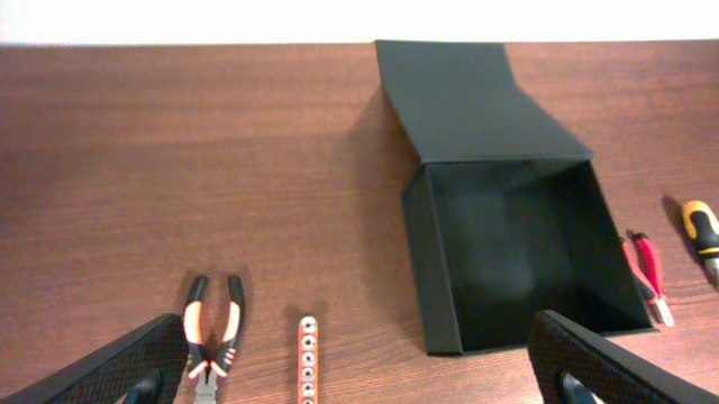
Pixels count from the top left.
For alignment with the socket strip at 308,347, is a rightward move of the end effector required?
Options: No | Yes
No
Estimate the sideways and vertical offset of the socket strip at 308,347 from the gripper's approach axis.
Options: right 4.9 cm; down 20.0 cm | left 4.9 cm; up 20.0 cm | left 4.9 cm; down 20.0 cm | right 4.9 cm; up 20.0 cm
left 4.9 cm; down 20.0 cm
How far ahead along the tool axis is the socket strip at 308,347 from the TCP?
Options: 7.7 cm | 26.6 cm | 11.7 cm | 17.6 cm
17.6 cm
